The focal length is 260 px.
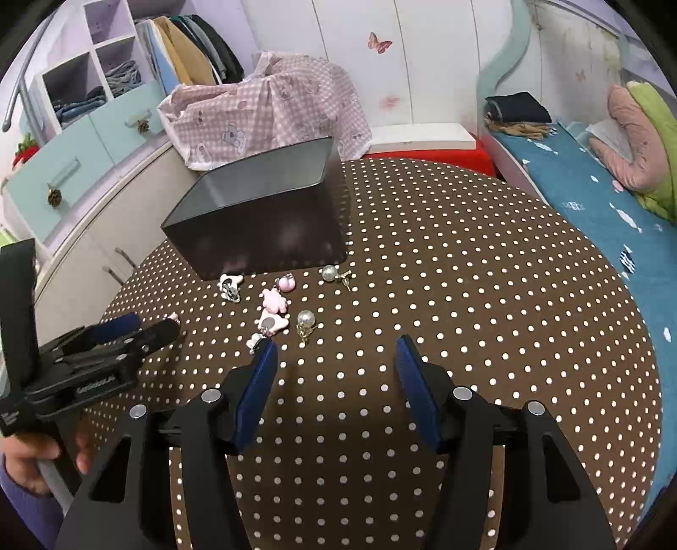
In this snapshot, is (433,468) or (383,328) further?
(383,328)

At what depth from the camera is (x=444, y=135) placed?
1.05 metres

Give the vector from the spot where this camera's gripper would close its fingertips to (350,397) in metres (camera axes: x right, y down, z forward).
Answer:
(0.008, 0.026, 0.003)

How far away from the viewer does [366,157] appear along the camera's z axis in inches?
44.09

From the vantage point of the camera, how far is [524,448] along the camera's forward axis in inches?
1.83

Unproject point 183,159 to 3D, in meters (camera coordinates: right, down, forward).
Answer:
(-0.572, -0.467, 0.799)

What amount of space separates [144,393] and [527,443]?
24.3cm

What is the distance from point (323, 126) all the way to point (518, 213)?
2.791 feet

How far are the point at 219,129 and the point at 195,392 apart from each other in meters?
0.83

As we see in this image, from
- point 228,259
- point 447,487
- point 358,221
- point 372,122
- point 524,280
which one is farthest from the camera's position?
point 372,122

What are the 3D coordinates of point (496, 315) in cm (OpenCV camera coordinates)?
(10.1, 2.1, 13.8)

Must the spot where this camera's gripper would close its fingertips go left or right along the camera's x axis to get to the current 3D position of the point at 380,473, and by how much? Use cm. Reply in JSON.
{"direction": "right", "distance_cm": 2.2}

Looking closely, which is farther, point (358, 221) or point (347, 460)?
point (358, 221)

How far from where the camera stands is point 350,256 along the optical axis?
0.660 feet

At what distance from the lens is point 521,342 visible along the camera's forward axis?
0.12m

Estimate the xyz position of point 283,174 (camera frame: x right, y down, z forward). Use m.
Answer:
(-0.035, -0.075, 0.171)

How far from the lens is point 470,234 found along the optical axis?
0.18 metres

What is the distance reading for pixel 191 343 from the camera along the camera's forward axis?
184 mm

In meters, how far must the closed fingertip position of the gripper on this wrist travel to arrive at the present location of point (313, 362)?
0.03

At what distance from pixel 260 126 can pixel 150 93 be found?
59.1 centimetres

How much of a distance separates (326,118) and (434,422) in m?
1.02

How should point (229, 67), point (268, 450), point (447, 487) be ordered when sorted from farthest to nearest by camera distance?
point (229, 67) → point (268, 450) → point (447, 487)

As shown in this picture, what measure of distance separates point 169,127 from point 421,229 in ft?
3.19

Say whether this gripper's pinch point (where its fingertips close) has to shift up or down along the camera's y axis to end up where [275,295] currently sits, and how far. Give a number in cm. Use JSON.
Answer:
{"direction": "up", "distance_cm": 2.7}

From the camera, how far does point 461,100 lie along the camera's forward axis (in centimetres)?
105.1

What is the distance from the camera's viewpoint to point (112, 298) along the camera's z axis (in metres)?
0.56

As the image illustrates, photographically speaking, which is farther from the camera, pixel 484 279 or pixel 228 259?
pixel 228 259
